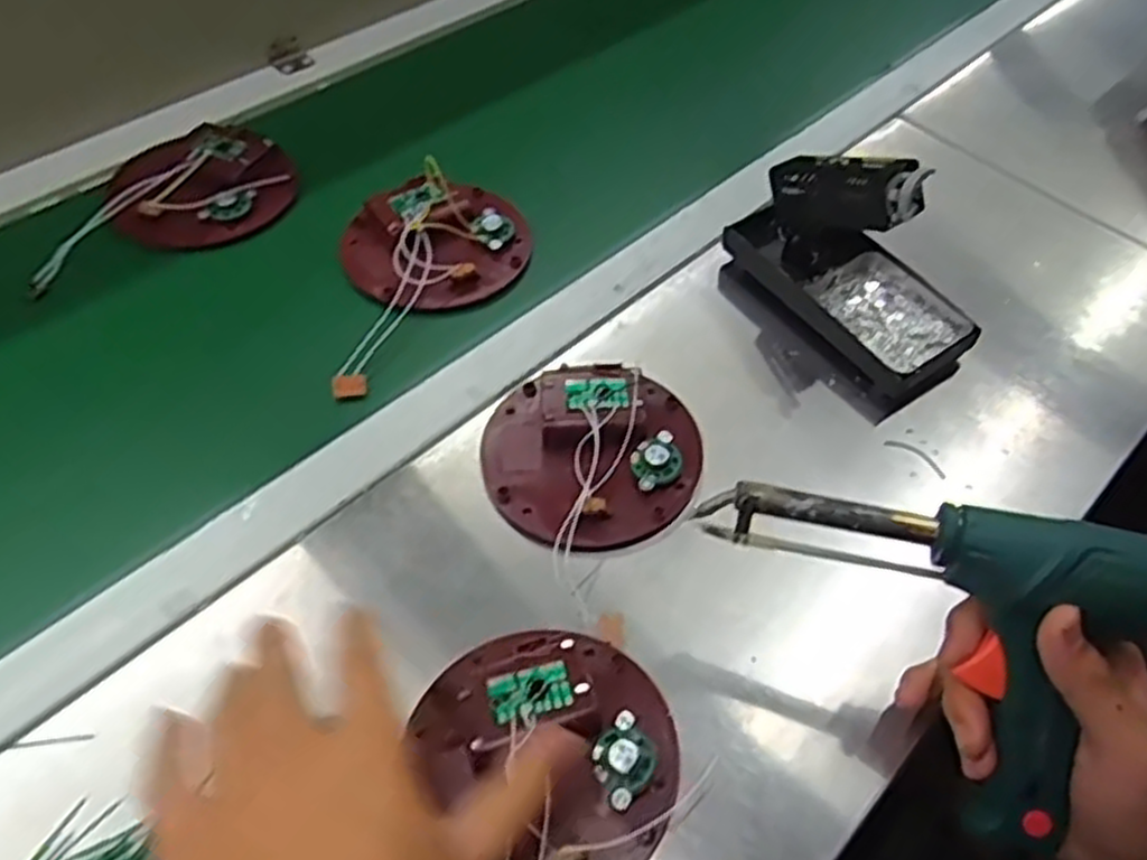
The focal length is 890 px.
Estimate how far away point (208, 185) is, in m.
0.599
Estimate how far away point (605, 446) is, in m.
0.483
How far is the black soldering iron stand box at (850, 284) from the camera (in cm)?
55.0
